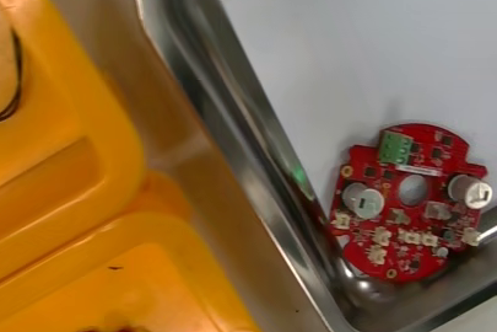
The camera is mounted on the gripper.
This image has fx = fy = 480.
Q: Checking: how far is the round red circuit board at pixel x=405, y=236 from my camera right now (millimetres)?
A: 269 mm
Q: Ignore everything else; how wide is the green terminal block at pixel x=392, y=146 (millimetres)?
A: 15 mm
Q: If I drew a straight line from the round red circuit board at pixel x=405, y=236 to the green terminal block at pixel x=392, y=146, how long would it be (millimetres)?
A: 54 mm
